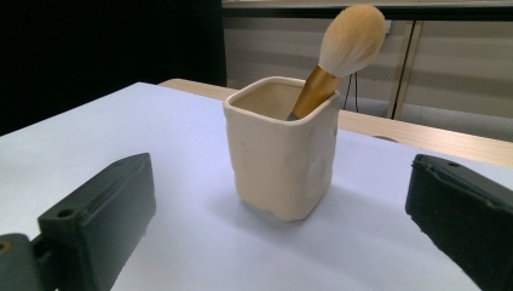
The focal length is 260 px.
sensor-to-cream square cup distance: 0.195 metres
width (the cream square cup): 0.095 metres
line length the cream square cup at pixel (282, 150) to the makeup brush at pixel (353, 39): 0.093 metres
